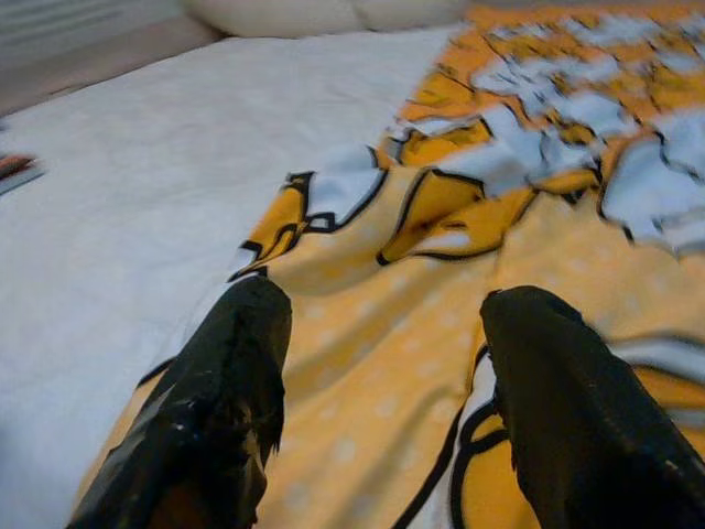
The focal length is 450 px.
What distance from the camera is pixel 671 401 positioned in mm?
199

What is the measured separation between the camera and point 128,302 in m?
0.336

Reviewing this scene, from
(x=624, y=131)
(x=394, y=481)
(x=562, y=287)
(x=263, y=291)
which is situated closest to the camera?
(x=263, y=291)

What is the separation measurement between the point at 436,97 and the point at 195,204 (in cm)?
35.3

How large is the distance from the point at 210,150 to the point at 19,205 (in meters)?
0.217

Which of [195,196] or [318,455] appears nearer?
[318,455]

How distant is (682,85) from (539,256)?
43.5cm

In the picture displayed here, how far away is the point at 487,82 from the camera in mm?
636

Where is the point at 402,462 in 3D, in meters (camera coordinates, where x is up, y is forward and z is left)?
(-0.088, 0.194, -0.022)

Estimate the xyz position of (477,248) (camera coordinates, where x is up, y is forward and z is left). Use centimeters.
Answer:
(0.7, 29.5, -8.3)

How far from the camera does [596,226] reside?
0.990 feet

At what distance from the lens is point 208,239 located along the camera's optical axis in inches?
15.45

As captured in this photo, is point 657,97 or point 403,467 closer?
point 403,467

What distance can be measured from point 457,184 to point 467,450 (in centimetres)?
18.8

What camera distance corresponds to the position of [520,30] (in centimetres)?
88.8

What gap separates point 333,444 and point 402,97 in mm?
551

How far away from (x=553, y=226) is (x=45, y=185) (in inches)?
21.87

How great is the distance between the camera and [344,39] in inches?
41.08

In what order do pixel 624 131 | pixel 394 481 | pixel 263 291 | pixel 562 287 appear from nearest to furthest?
pixel 263 291, pixel 394 481, pixel 562 287, pixel 624 131

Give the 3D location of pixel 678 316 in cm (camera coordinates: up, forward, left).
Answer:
(-2.9, 22.6, -16.5)

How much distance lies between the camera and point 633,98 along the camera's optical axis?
20.22 inches

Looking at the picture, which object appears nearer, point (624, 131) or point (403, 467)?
point (403, 467)

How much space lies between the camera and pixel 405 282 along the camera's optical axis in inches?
10.54
